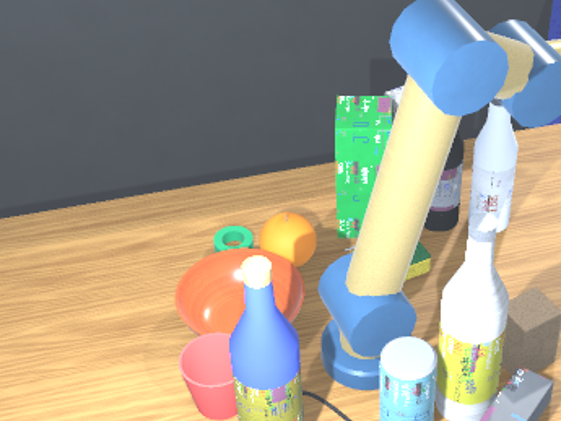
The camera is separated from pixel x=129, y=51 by 1.71 m.
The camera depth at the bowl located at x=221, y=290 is 1.50 m.
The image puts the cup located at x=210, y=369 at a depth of 1.38 m.
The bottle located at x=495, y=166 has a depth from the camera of 1.49 m.
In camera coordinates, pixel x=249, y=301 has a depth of 1.14 m.
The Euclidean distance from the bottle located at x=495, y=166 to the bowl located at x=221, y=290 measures 0.41 m.
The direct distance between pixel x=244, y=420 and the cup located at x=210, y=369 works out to 0.15 m.
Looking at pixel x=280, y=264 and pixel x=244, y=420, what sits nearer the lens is pixel x=244, y=420.
